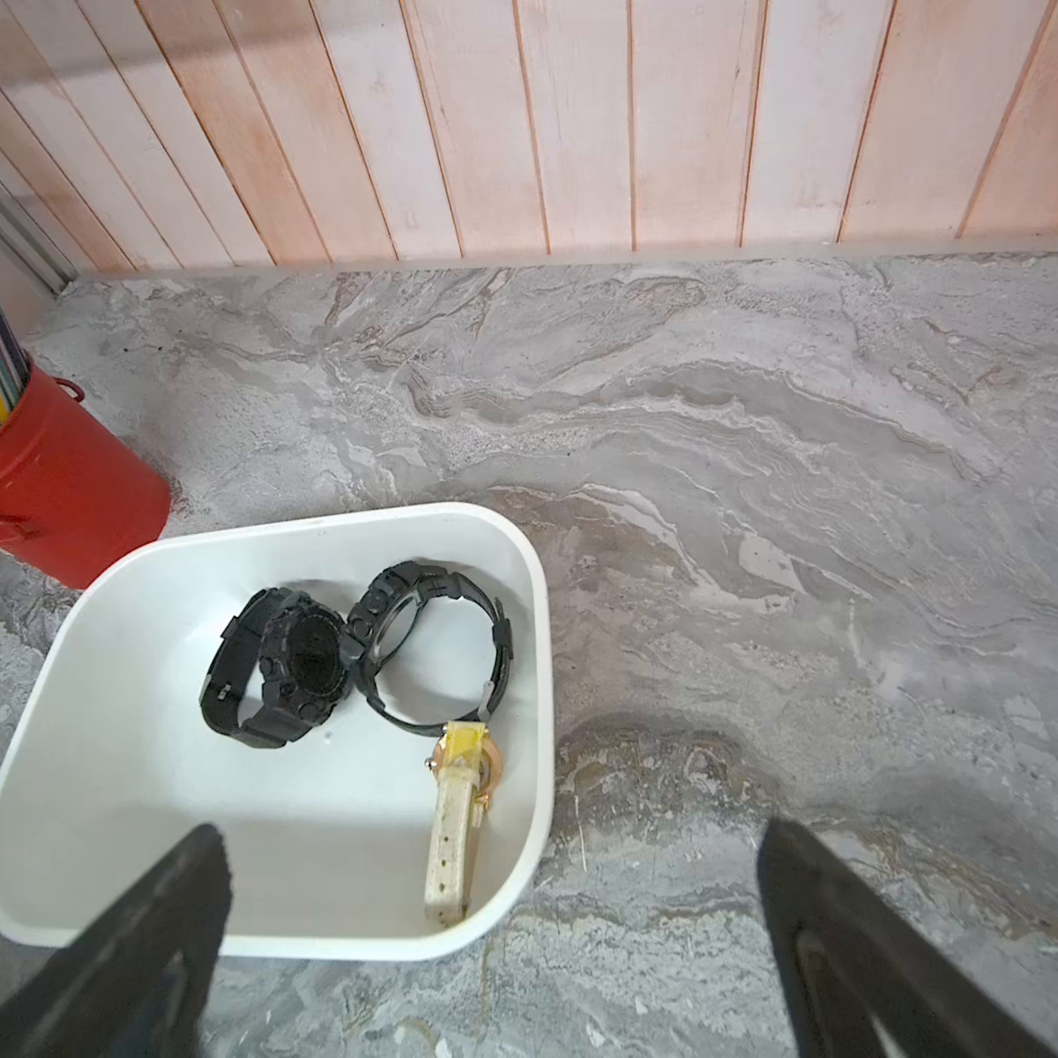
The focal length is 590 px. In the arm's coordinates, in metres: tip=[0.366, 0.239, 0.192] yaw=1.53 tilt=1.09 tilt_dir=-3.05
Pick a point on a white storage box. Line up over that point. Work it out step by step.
White storage box: at (120, 769)
Where the gripper would land: (615, 927)
Error right in the image ≈ -0.243 m
Error up in the image ≈ 0.063 m
Image right, in the arm's axes = (cos(yaw), sin(yaw)) = (cos(1.53), sin(1.53)) = (0.041, 0.999)
Image up, in the arm's axes = (-sin(yaw), cos(yaw)) = (-0.999, 0.041)
Move = error right * image right + error up * image up = -0.243 * (0.041, 0.999) + 0.063 * (-0.999, 0.041) = (-0.073, -0.240) m
New position = tip + move = (0.366, 0.239) + (-0.073, -0.240) = (0.293, -0.001) m
Distance to move = sqrt((-0.073)^2 + (-0.240)^2) = 0.251 m
Lined up before moving (within 0.02 m)? 0.251 >= 0.02, so no
